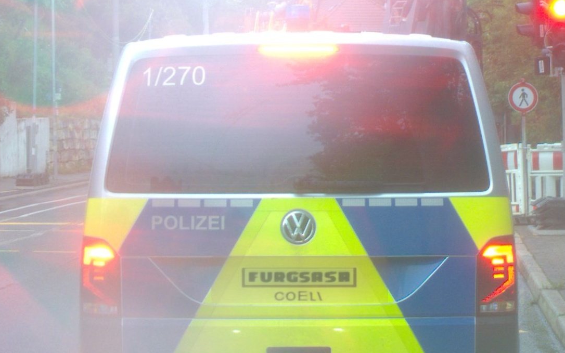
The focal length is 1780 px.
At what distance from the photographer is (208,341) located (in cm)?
700

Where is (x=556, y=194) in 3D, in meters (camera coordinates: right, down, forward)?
(3.77, 0.25, 24.41)

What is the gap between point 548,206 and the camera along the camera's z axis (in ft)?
74.1

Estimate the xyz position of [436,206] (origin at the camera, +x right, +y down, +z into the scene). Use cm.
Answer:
(60, 12, 700)

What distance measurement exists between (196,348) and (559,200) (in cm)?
1612

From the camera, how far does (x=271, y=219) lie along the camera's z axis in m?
6.98

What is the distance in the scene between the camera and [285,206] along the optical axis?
6.98m

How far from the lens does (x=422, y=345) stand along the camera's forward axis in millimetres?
7002

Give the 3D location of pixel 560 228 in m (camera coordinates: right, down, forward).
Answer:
(3.47, 0.64, 22.23)

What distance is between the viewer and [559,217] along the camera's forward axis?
22.2 m

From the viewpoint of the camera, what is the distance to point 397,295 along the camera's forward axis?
7.03 metres

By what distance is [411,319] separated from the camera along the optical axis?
6.99 meters

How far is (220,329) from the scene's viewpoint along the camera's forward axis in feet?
23.1
